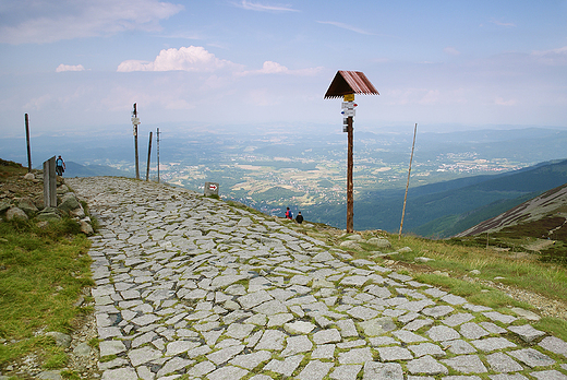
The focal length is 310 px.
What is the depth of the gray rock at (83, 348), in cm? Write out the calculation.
Edges: (72, 350), (91, 350)
True span ≈ 27.5 cm
Span in pixels = 91 - 72 = 19 px
Distance from the camera = focal length * true span / span in pixels = 310 * 27.5 / 19 = 448.7 cm
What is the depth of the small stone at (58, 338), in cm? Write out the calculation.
Edges: (45, 334), (70, 342)
True span ≈ 40.3 cm
Span in pixels = sqrt((70 - 45)^2 + (342 - 334)^2) = 26 px
Distance from the camera = focal length * true span / span in pixels = 310 * 40.3 / 26 = 480.5 cm
